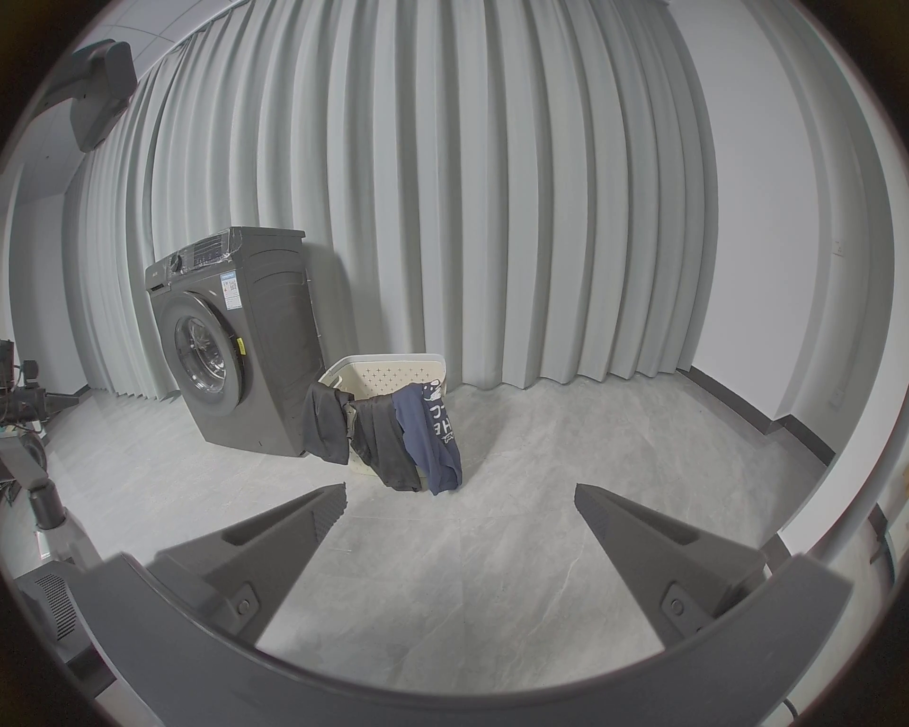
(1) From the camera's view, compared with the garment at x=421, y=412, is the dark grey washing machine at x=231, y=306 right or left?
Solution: Left
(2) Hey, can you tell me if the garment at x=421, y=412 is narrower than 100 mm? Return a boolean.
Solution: False
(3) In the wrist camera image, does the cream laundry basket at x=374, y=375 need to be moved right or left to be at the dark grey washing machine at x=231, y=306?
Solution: Left
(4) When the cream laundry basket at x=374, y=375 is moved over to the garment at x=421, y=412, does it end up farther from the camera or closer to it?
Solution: Closer
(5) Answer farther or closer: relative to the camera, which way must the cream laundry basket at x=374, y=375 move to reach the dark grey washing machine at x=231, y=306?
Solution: Closer
